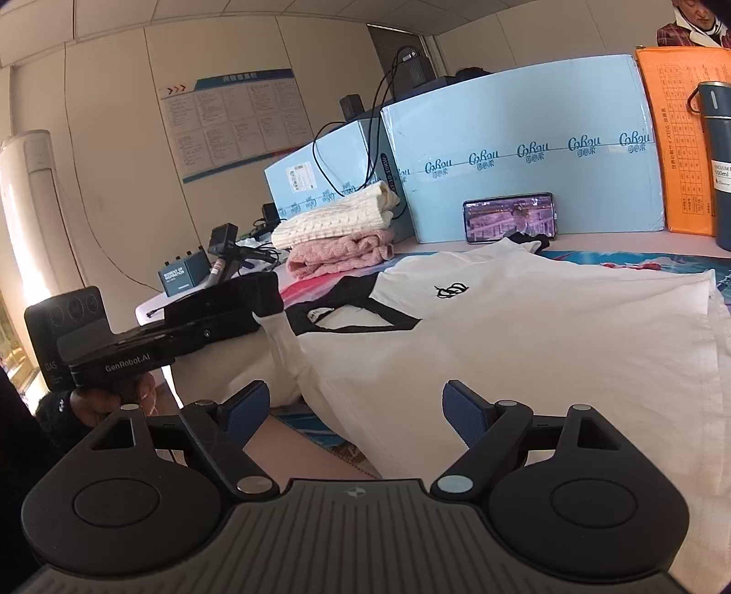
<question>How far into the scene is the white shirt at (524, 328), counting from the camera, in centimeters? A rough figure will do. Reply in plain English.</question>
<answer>26 cm or so.</answer>
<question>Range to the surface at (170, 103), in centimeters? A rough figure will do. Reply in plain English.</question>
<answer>That's 185 cm.</answer>
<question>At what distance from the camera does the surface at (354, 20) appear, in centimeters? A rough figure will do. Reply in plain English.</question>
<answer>Maybe 270 cm.</answer>
